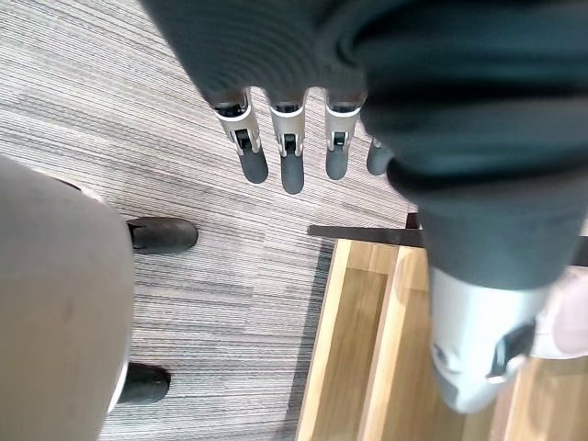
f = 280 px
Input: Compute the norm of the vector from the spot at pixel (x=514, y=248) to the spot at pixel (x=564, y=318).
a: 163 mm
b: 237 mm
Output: b
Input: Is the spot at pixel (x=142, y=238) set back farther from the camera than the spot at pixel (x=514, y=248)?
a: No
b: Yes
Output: b
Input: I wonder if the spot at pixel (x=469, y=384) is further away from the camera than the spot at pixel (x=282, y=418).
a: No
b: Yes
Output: a
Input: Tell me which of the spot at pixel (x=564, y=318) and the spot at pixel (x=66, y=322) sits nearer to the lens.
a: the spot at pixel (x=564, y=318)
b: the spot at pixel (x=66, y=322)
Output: b
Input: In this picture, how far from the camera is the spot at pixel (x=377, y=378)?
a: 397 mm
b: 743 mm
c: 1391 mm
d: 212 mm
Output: a
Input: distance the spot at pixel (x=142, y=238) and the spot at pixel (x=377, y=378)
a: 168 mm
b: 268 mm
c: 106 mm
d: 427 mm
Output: d
